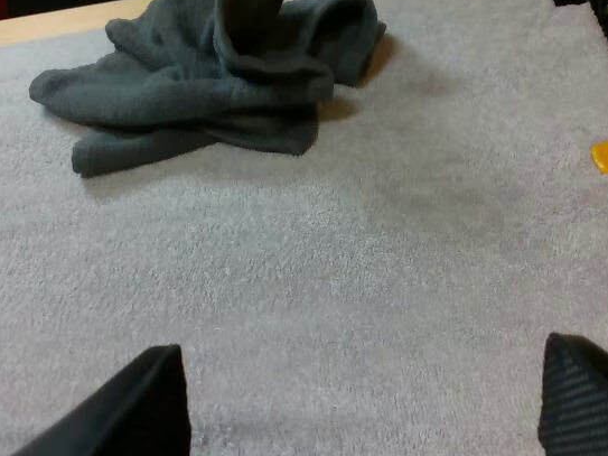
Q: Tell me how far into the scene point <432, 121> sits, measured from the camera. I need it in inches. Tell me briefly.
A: From the lens, point <432, 121> is about 19.7 in away.
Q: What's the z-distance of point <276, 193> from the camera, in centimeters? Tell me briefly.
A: The range from the camera to point <276, 193> is 47.5 cm.
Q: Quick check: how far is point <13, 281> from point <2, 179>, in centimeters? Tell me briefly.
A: From point <13, 281> to point <2, 179> it is 11.6 cm.
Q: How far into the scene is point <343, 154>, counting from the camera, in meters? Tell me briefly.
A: In this image, the depth of point <343, 154> is roughly 0.491 m.
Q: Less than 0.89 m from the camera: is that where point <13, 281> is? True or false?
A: true
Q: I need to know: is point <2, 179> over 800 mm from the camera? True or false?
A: false
